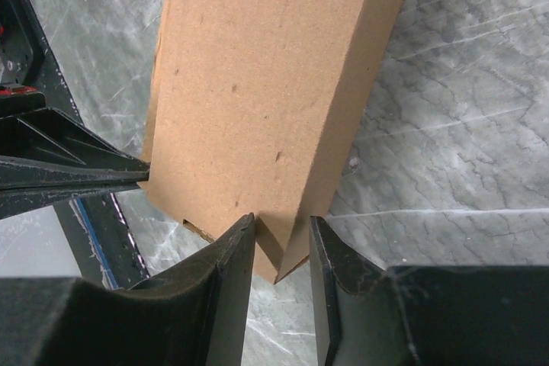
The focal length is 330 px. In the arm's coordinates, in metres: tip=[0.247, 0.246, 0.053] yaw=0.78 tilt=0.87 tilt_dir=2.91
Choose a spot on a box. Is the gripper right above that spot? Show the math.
Box: at (267, 66)
Where the gripper would land: (283, 222)
Error right in the image: about -0.001 m
Error up in the image: about 0.066 m
Image right, in the arm's axes = (cos(yaw), sin(yaw)) = (cos(0.78), sin(0.78)) = (0.711, 0.703)
Image up, in the arm's axes = (-sin(yaw), cos(yaw)) = (-0.703, 0.711)
Move = error right * image right + error up * image up = -0.001 * (0.711, 0.703) + 0.066 * (-0.703, 0.711) = (-0.047, 0.046) m
Goal = tip + move = (0.247, 0.246) + (-0.047, 0.046) = (0.200, 0.292) m
Distance to move = sqrt((-0.047)^2 + 0.046^2) = 0.066 m
Lined up (within 0.02 m)? 0.066 >= 0.02, so no
